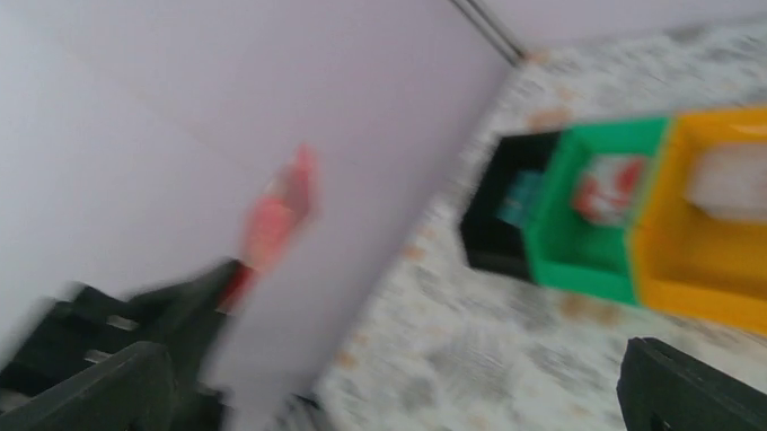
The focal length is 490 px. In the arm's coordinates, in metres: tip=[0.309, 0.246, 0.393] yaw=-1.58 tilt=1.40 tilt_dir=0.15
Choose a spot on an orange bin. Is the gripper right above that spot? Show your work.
Orange bin: pixel (735, 273)
Going straight down, the gripper lands: below the image
Offset right in the image ≈ 0.040 m
Offset up in the image ≈ 0.234 m
Image right, in the arm's axes = (cos(yaw), sin(yaw)) = (cos(-1.58), sin(-1.58)) = (-0.009, -1.000)
Image up, in the arm's axes = (-sin(yaw), cos(yaw)) = (1.000, -0.009)
Move = offset right × image right + offset up × image up = 0.040 × (-0.009, -1.000) + 0.234 × (1.000, -0.009) = (0.234, -0.042) m
Goal = tip + move = (0.309, 0.246) + (0.234, -0.042) = (0.543, 0.204) m
Length of the move = √(0.234² + (-0.042)²) = 0.238 m
Lined up (within 0.02 m)? 0.238 ≥ 0.02, so no
